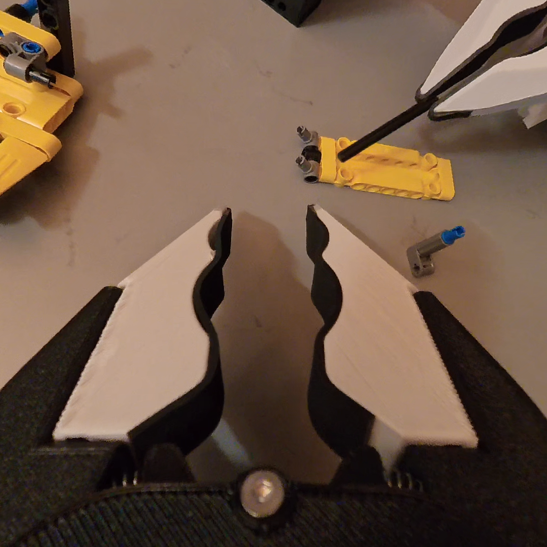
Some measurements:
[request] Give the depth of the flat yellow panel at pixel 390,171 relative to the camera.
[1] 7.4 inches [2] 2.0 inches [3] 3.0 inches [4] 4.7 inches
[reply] [1]
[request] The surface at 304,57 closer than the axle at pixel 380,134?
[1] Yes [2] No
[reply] [2]
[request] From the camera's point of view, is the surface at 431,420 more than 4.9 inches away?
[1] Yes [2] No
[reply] [2]
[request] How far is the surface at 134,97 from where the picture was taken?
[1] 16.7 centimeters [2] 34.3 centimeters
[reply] [1]
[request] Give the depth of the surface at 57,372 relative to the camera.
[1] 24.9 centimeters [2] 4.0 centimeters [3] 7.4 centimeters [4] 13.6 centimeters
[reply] [3]
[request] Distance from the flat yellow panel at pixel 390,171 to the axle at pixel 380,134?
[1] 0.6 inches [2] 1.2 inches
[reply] [2]
